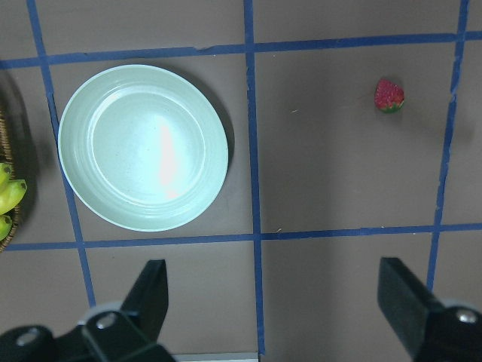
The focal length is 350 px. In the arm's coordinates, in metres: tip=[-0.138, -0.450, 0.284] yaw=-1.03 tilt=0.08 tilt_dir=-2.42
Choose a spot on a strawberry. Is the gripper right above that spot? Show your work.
Strawberry: pixel (388, 94)
Spot straight below the gripper: (258, 146)
Error right in the picture ≈ 0.146 m
Error up in the picture ≈ 0.062 m
Picture right, in the arm's axes = (cos(yaw), sin(yaw)) = (cos(-1.03), sin(-1.03)) = (0.515, -0.857)
Picture up, in the arm's axes = (-sin(yaw), cos(yaw)) = (0.857, 0.515)
Move = error right · picture right + error up · picture up = 0.146 · (0.515, -0.857) + 0.062 · (0.857, 0.515) = (0.128, -0.093) m
Goal = tip + move = (-0.138, -0.450) + (0.128, -0.093) = (-0.010, -0.543) m
Distance to move = √(0.128² + (-0.093)²) = 0.158 m
Lined up (within 0.02 m)? 0.158 ≥ 0.02, so no
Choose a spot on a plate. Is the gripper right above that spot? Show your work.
Plate: pixel (143, 145)
Spot straight below the gripper: (258, 146)
Error right in the picture ≈ -0.140 m
Error up in the picture ≈ 0.005 m
Picture right, in the arm's axes = (cos(yaw), sin(yaw)) = (cos(-1.03), sin(-1.03)) = (0.515, -0.857)
Picture up, in the arm's axes = (-sin(yaw), cos(yaw)) = (0.857, 0.515)
Move = error right · picture right + error up · picture up = -0.140 · (0.515, -0.857) + 0.005 · (0.857, 0.515) = (-0.068, 0.123) m
Goal = tip + move = (-0.138, -0.450) + (-0.068, 0.123) = (-0.206, -0.327) m
Distance to move = √((-0.068)² + 0.123²) = 0.141 m
Lined up (within 0.02 m)? 0.141 ≥ 0.02, so no
